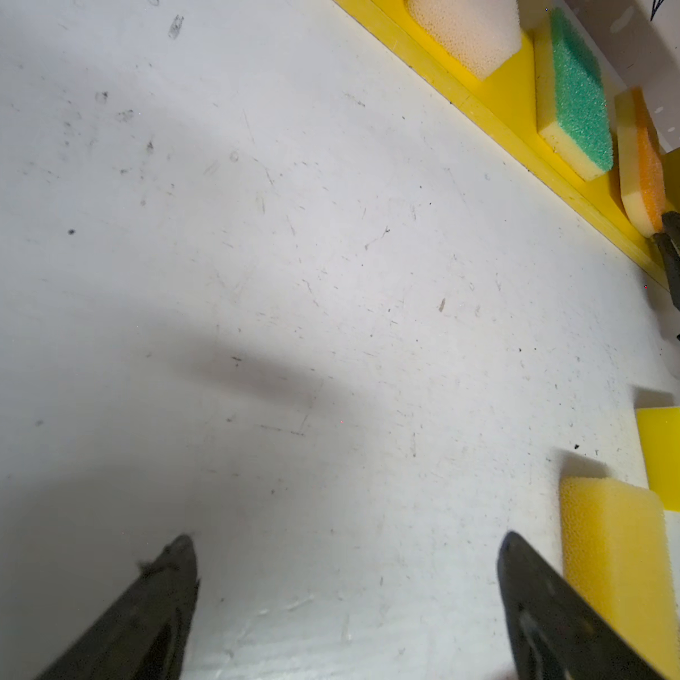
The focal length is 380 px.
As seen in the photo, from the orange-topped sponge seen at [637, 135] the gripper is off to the left.
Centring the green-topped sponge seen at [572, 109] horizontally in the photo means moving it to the left.
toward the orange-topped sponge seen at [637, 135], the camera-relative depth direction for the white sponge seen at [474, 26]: farther
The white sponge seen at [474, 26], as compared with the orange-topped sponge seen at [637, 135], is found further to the left in the image.
